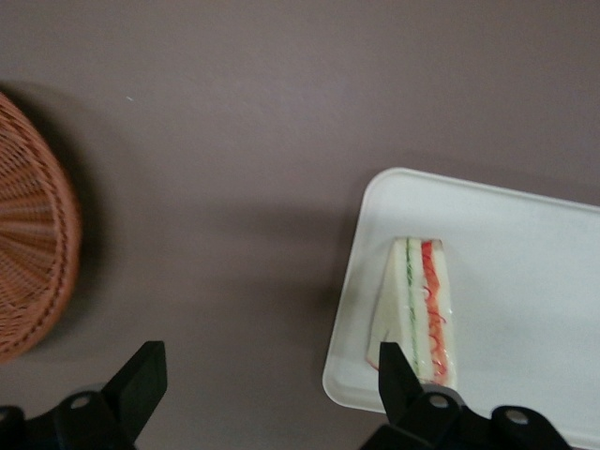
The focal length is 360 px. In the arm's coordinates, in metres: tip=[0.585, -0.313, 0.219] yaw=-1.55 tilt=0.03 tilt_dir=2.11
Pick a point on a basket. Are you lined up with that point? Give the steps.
Basket: pixel (33, 253)
Going straight down, the gripper lands at: (294, 243)
Error right in the image ≈ -0.263 m
Error up in the image ≈ -0.005 m
Image right, in the arm's axes = (cos(yaw), sin(yaw)) = (cos(-1.55), sin(-1.55)) = (0.021, -1.000)
Image up, in the arm's axes = (-sin(yaw), cos(yaw)) = (1.000, 0.021)
Move = error right × image right + error up × image up = -0.263 × (0.021, -1.000) + (-0.005) × (1.000, 0.021) = (-0.011, 0.263) m
Goal = tip + move = (0.585, -0.313) + (-0.011, 0.263) = (0.574, -0.050) m
Length of the move = √((-0.011)² + 0.263²) = 0.263 m
Lined up (within 0.02 m)? 0.263 ≥ 0.02, so no
